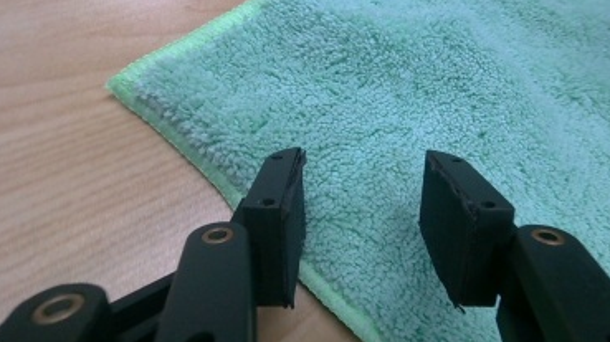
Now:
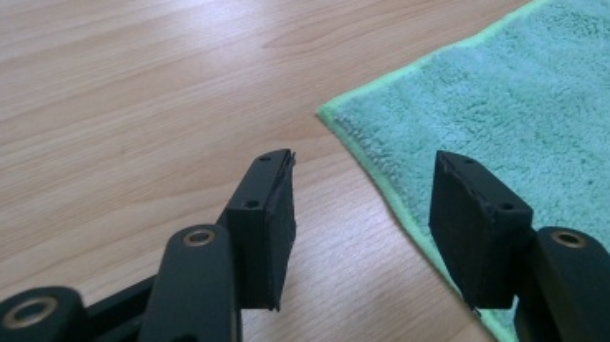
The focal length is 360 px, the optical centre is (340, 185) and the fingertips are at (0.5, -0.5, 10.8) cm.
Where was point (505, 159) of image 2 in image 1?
[379, 121]
